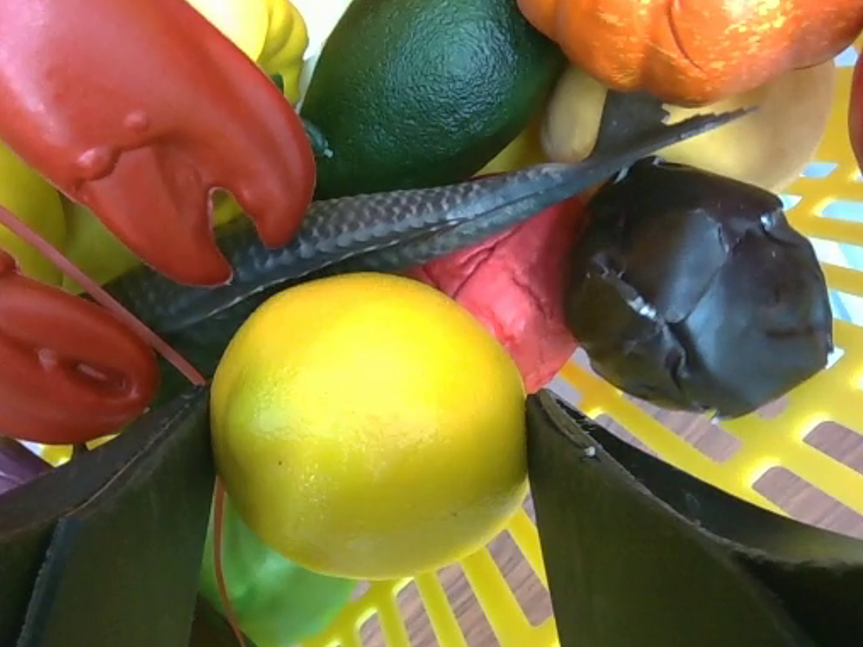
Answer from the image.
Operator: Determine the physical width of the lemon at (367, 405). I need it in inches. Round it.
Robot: ~2 in
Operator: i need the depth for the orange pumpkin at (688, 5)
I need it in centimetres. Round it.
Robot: ~12 cm
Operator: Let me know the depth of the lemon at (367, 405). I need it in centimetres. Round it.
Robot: ~12 cm
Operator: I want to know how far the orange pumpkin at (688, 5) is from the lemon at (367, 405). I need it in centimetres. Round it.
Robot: ~9 cm
